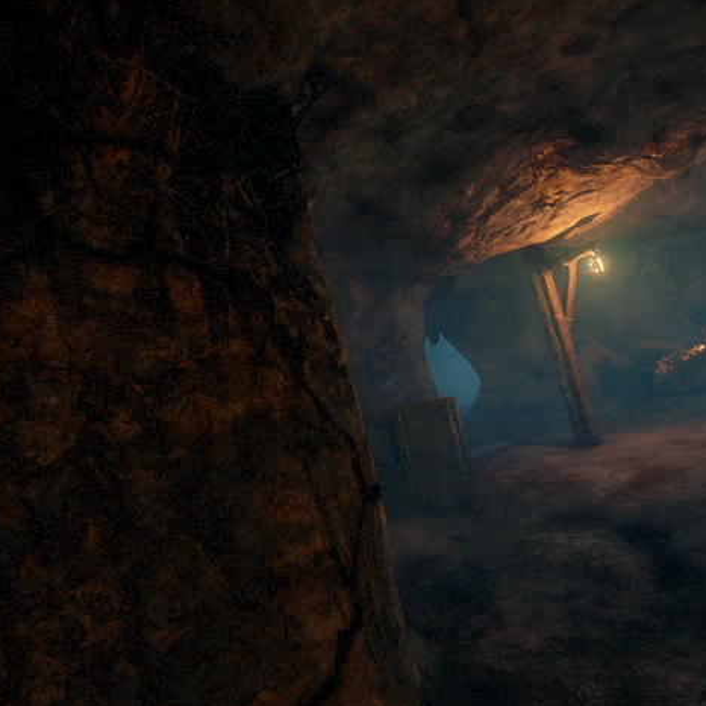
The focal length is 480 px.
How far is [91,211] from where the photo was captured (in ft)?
7.73

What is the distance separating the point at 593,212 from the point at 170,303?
10.0m

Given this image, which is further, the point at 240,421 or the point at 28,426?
the point at 240,421

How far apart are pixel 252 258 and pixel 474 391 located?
25.3m

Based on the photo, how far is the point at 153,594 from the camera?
2.39m

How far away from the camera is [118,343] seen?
242cm

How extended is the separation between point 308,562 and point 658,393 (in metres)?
18.0

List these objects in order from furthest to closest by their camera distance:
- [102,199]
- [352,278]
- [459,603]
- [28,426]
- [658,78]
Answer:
1. [352,278]
2. [658,78]
3. [459,603]
4. [102,199]
5. [28,426]

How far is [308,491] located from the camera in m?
2.74

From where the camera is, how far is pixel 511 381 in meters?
19.4

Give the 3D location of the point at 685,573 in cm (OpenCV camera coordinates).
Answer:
(306, 204, 505)

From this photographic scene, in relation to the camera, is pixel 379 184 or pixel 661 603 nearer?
pixel 661 603

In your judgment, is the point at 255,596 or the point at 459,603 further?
the point at 459,603

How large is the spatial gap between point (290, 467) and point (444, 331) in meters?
18.1

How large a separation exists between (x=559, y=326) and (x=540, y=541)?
6.37 metres

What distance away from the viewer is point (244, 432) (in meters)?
2.68

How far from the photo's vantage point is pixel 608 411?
16032mm

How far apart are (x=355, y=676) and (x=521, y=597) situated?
302cm

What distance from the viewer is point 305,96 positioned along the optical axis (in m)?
4.20

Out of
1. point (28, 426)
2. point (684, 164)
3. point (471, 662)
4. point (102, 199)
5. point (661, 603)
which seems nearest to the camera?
point (28, 426)

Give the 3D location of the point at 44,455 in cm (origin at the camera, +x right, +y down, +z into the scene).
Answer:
(-149, 49, 222)

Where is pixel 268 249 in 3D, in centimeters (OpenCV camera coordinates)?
(-58, -70, 316)

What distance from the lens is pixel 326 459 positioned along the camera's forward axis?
2868 millimetres
